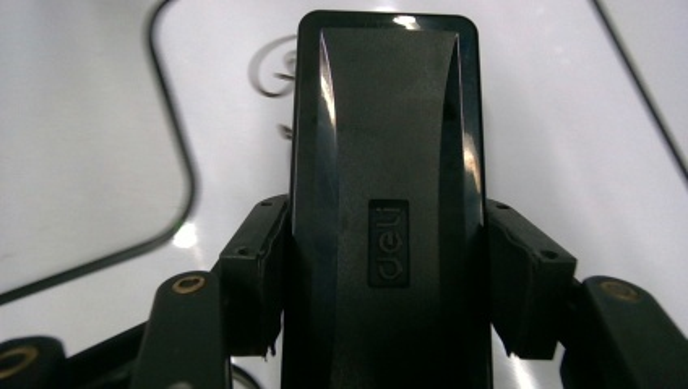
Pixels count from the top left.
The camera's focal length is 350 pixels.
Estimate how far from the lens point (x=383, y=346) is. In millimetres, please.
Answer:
Roughly 71 mm.
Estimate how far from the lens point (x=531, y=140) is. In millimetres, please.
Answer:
Roughly 124 mm.
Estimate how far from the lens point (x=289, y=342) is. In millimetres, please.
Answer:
Roughly 73 mm.
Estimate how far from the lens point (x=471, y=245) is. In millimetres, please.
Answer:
Roughly 74 mm.
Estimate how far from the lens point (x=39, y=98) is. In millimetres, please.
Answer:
Roughly 118 mm.
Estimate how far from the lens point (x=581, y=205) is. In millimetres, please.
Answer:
Roughly 122 mm.
